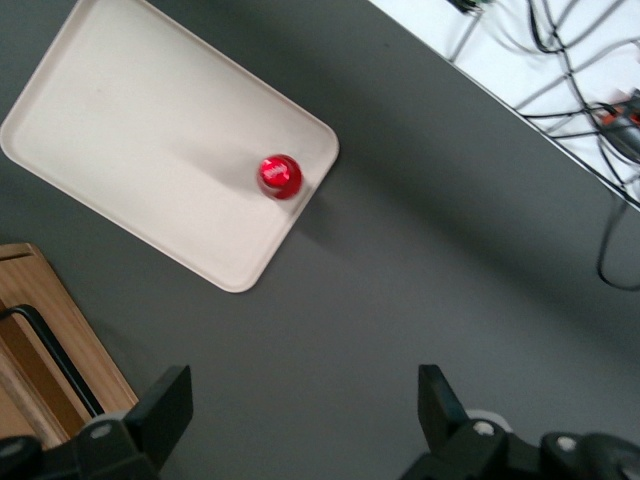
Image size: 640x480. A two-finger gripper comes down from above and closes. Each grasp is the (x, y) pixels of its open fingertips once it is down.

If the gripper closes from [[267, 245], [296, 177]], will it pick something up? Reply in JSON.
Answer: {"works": false, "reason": "finger_hits_object"}

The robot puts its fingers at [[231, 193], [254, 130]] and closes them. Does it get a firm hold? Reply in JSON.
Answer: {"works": false, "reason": "misses"}

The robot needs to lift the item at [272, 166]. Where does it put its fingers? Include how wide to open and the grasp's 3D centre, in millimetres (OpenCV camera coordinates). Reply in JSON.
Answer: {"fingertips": [[250, 186], [309, 168]], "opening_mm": 71, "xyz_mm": [-51, -72, 442]}

